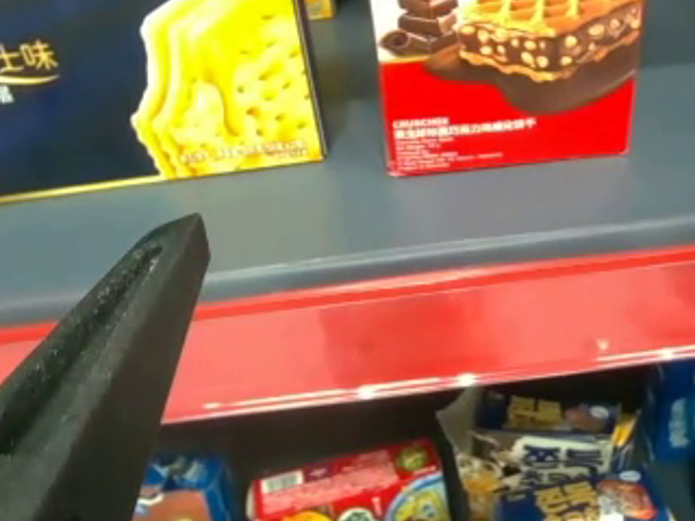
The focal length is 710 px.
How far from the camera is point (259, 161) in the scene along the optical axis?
317mm

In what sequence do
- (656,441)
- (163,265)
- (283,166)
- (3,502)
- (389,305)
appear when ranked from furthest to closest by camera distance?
(656,441) → (283,166) → (389,305) → (163,265) → (3,502)

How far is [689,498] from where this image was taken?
603 mm

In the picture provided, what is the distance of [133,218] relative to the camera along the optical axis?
305 mm

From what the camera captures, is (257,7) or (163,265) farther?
(257,7)

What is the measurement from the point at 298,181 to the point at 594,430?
1.038 ft

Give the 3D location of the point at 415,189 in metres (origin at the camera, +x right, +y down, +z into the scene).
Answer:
(0.029, -0.029, 0.288)

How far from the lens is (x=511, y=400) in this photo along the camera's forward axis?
1.761 ft

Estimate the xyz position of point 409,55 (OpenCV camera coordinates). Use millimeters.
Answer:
(24, -75, 262)

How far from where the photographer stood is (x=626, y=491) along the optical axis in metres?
0.46

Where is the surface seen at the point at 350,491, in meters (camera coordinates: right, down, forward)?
(0.004, 0.189, 0.578)

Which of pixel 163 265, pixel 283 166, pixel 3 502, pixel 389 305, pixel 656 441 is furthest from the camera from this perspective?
pixel 656 441

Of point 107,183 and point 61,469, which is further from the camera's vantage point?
point 107,183

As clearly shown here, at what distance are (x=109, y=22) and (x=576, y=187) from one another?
7.41 inches

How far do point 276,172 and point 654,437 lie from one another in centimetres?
49.0

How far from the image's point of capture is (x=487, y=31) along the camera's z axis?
0.25 meters

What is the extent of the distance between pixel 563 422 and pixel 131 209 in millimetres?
350

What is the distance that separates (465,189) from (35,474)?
225 millimetres

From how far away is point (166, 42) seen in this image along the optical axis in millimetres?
285

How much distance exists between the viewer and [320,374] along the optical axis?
0.26 m

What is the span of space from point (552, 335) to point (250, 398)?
0.362 ft

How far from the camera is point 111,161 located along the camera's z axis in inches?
12.57

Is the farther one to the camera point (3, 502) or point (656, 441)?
point (656, 441)
